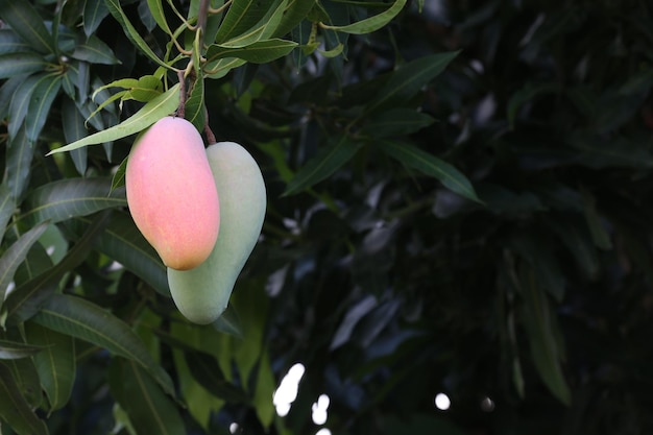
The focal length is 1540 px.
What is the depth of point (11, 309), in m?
1.56
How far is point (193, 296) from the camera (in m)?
1.16
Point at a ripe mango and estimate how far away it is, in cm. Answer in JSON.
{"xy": [233, 236], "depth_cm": 115.4}
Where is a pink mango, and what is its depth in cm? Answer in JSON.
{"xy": [173, 193], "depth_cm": 109.5}
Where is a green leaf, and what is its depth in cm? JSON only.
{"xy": [99, 332], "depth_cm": 160.4}
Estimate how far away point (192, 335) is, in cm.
214.5
